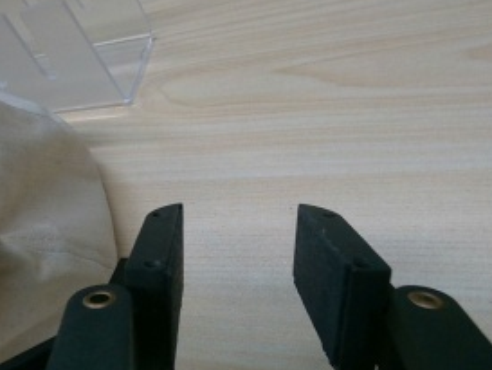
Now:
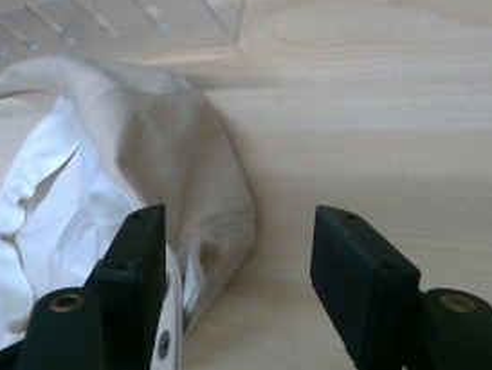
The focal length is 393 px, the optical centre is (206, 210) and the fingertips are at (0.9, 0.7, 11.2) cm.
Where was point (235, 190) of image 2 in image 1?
[90, 225]
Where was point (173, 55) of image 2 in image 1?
[64, 115]
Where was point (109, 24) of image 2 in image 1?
out of view
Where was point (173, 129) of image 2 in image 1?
[12, 131]
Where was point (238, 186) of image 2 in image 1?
[98, 225]
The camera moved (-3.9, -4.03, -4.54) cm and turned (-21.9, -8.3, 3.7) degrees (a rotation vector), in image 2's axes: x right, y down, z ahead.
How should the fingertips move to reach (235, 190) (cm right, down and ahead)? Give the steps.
In image 1: (90, 225)
Lens distortion: small
With the camera's turn undone = (90, 225) rotated by (21.9, 8.3, -3.7) degrees = (142, 77)
Parallax in y = 77 − 190 = -113 px
Pixels from centre = 77 − 210 = -133 px
Depth = (focal length × move down − pixels from centre × move ahead) / parallax = (393 × (-4.03) − (-133) × (-4.54)) / (-113) = (-1583.79 − 603.82) / (-113) = -2187.61 / (-113) = 19.4 cm
Right of the camera = (x − centre x) × depth / focal length = (235 − 206) × 19.4 / 393 = 1.4 cm
Down from the camera = (y − centre y) × depth / focal length = (190 − 210) × 19.4 / 393 = -1.0 cm
From the fingertips = (right, down, depth) − fingertips = (1.4, -1.0, 19.4) − (0.9, 0.7, 11.2) = (0.5, -1.7, 8.2) cm
Between the fingers? no
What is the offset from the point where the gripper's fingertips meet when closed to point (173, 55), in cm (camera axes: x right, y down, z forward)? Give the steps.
In image 1: (64, 115)
Lens distortion: small
With the camera's turn undone = (64, 115) rotated by (21.9, 8.3, -3.7) degrees = (95, -51)
Parallax in y = -51 − 55 = -106 px
Pixels from centre = -51 − 210 = -261 px
Depth = (focal length × move down − pixels from centre × move ahead) / parallax = (393 × (-4.03) − (-261) × (-4.54)) / (-106) = (-1583.79 − 1184.94) / (-106) = -2768.73 / (-106) = 26.1 cm
Right of the camera = (x − centre x) × depth / focal length = (173 − 206) × 26.1 / 393 = -2.2 cm
Down from the camera = (y − centre y) × depth / focal length = (55 − 210) × 26.1 / 393 = -10.3 cm
From the fingertips = (right, down, depth) − fingertips = (-2.2, -10.3, 26.1) − (0.9, 0.7, 11.2) = (-3.1, -11.0, 14.9) cm
Between the fingers? no
